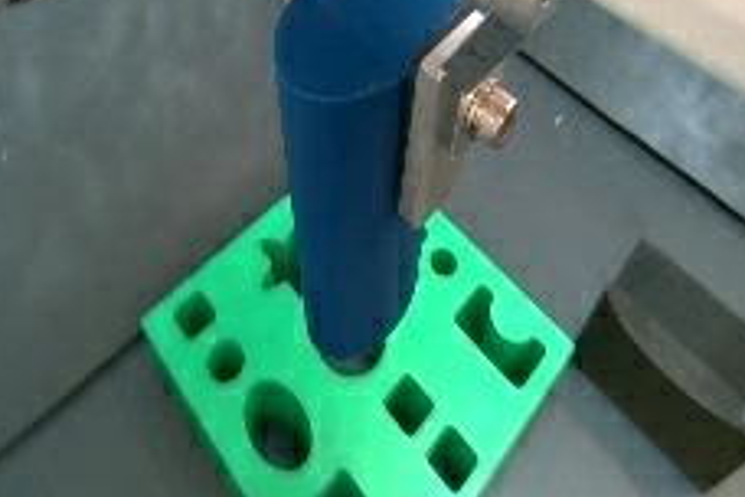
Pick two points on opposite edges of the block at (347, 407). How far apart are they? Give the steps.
Real span: about 22.7 cm
Opposite edges: (246, 494), (502, 275)
Span in pixels = sqrt((502 - 246)^2 + (494 - 275)^2) = 337 px
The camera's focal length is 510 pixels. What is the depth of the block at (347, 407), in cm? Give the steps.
Depth = focal length * real span / span in pixels = 510 * 22.7 / 337 = 34.4 cm
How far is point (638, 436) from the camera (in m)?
0.395
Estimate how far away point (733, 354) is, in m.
0.405
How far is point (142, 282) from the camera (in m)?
0.421
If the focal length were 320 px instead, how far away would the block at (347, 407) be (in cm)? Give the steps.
Depth = focal length * real span / span in pixels = 320 * 22.7 / 337 = 21.6 cm
